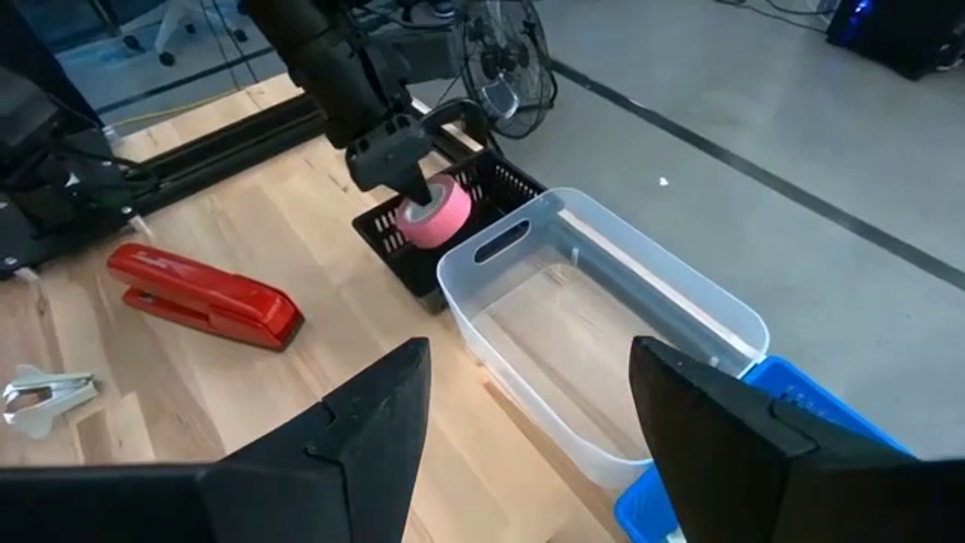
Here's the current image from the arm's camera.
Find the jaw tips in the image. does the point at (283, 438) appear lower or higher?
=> The point at (283, 438) is lower in the image.
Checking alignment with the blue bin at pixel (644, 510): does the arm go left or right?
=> My answer: right.
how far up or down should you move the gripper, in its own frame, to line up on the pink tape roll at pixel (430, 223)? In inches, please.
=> It's 1.9 in down.
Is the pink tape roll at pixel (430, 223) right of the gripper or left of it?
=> Left, judging by the image.
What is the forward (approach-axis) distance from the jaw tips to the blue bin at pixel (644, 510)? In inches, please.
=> 4.5 in along the approach axis.
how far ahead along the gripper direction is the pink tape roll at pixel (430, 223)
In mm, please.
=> Approx. 293 mm.
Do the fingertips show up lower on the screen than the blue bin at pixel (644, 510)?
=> No.
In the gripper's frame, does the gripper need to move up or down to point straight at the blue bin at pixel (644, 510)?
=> It's down in the gripper's frame.
